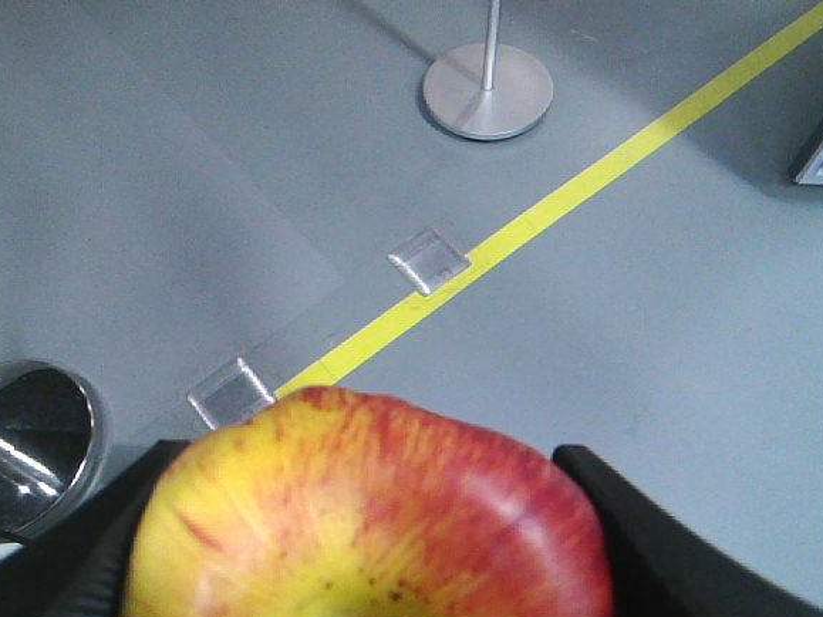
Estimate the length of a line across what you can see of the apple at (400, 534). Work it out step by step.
Actual span ~ 6.3 cm
Edge pixels: (137, 534), (601, 534)
Span in pixels = 601 - 137 = 464 px
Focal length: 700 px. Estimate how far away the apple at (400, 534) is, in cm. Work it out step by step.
Distance = focal length * actual span / span in pixels = 700 * 6.3 / 464 = 9.5 cm
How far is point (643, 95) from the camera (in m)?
1.519
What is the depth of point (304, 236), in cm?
136.9
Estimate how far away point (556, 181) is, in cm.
141.1
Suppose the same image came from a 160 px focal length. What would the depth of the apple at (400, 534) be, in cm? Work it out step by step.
Distance = focal length * actual span / span in pixels = 160 * 6.3 / 464 = 2.2 cm
